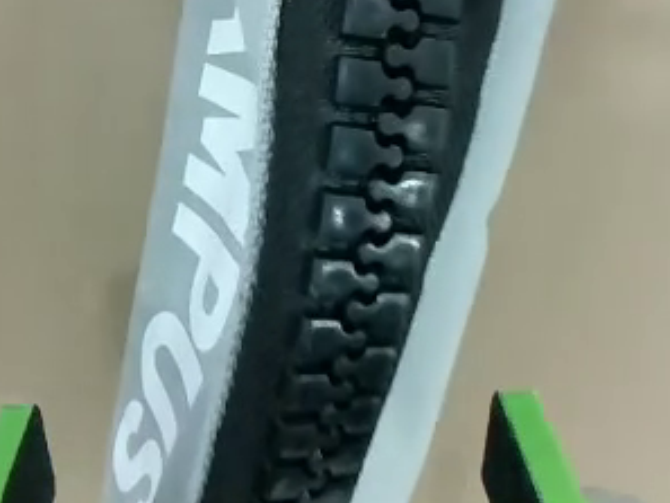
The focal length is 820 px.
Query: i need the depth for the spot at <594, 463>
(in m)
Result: Somewhere near 0.222m.
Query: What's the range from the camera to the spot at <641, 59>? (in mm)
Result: Roughly 180mm from the viewpoint.
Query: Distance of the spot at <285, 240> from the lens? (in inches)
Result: I'd say 4.0in.
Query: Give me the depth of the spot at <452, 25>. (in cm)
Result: 9.4cm.
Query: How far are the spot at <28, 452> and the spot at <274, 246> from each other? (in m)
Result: The distance is about 0.058m.
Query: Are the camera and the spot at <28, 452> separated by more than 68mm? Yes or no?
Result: Yes
